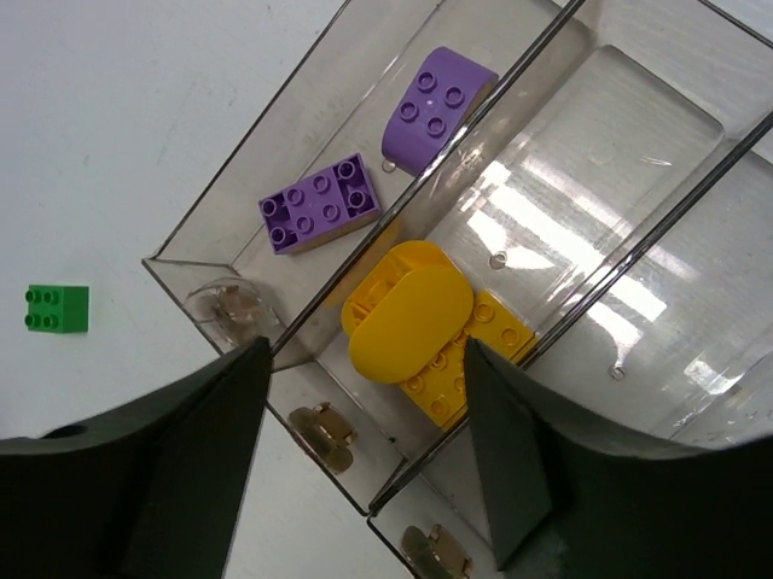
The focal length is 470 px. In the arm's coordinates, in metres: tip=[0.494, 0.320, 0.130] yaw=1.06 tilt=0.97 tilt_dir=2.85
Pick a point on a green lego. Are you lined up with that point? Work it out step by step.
Green lego: pixel (57, 308)
Where the gripper would land if it went straight down: (412, 341)
Offset right in the image ≈ -0.249 m
Offset up in the image ≈ 0.013 m
Image right, in the arm's axes = (cos(yaw), sin(yaw)) = (cos(1.06), sin(1.06)) = (0.489, 0.872)
Image up, in the arm's axes = (-sin(yaw), cos(yaw)) = (-0.872, 0.489)
Move = offset right × image right + offset up × image up = -0.249 × (0.489, 0.872) + 0.013 × (-0.872, 0.489) = (-0.133, -0.211) m
New position = tip + move = (0.494, 0.320) + (-0.133, -0.211) = (0.361, 0.109) m
Length of the move = √((-0.133)² + (-0.211)²) = 0.249 m
Lined up (within 0.02 m)? 0.249 ≥ 0.02, so no
